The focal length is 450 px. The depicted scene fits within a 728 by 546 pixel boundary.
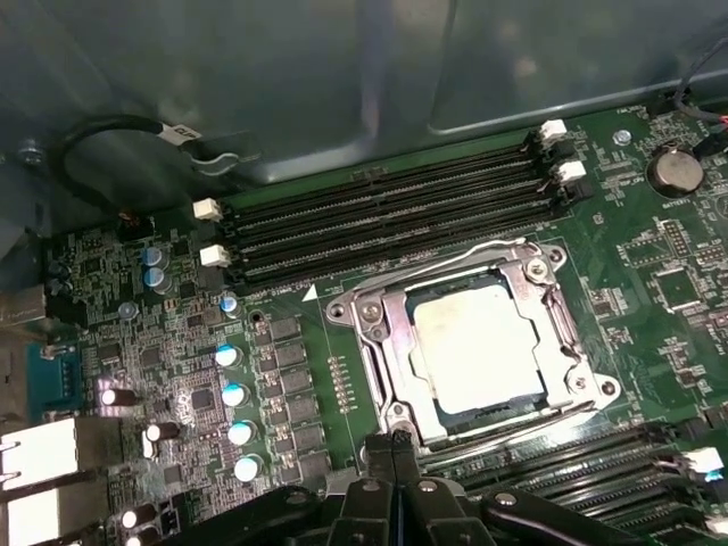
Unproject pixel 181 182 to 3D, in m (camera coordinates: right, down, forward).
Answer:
(-0.073, -0.039, 0.182)

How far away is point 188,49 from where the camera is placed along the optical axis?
0.128 metres

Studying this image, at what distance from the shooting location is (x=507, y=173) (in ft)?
0.644

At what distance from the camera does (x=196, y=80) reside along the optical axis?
5.48 inches

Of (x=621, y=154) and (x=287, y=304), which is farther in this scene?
(x=621, y=154)

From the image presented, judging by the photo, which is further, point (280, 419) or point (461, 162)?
point (461, 162)

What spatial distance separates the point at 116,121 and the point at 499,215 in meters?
0.147

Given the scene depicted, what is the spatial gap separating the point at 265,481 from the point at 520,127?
0.185 m

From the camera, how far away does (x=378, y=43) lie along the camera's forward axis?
143mm

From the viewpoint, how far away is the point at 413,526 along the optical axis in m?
0.099

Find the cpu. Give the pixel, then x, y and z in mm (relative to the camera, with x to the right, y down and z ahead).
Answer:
(476,347), at (43, 26, 170)

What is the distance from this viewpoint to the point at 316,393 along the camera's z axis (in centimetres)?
17.3

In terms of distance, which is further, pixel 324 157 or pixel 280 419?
pixel 324 157

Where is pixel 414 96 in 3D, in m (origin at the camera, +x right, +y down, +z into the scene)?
(0.020, -0.069, 0.171)

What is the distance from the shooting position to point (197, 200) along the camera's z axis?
19.7 cm

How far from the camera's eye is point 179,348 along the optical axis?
0.581ft

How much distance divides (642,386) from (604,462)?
0.034 meters

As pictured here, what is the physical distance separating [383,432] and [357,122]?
4.73 inches
